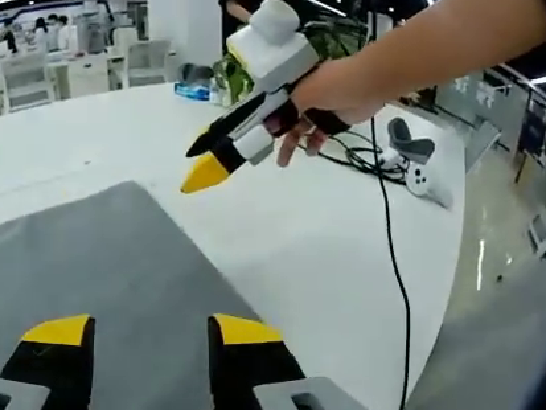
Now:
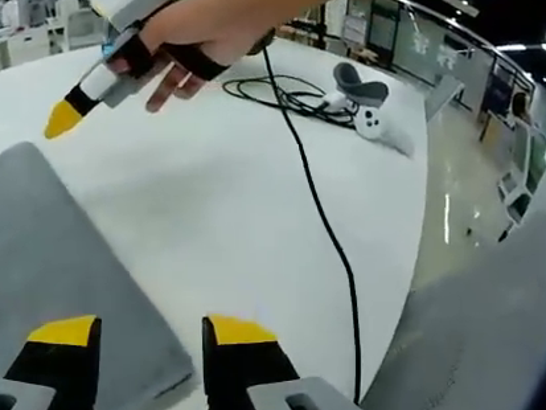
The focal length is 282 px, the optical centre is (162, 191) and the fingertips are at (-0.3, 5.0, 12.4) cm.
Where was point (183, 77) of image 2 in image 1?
[304, 136]
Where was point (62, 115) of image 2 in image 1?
[206, 170]
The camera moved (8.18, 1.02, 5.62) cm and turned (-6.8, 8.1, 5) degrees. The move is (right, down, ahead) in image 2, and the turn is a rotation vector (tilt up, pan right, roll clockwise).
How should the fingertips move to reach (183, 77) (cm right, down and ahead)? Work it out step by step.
Match in image 1: (304, 136)
Lens distortion: too large to triangulate
Depth ≈ 27.1 cm
Right of the camera ≈ 2.1 cm
Down from the camera ≈ -11.6 cm
From the fingertips = (right, down, depth) − fingertips = (2.1, -11.6, 27.1) − (-0.3, 5.0, 12.4) = (2.4, -16.6, 14.7) cm
Between the fingers? no
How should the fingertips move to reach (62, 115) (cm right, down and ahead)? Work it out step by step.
Match in image 1: (206, 170)
Lens distortion: too large to triangulate
Depth ≈ 23.4 cm
Right of the camera ≈ -8.9 cm
Down from the camera ≈ -6.7 cm
From the fingertips = (right, down, depth) − fingertips = (-8.9, -6.7, 23.4) − (-0.3, 5.0, 12.4) = (-8.6, -11.7, 11.0) cm
Between the fingers? no
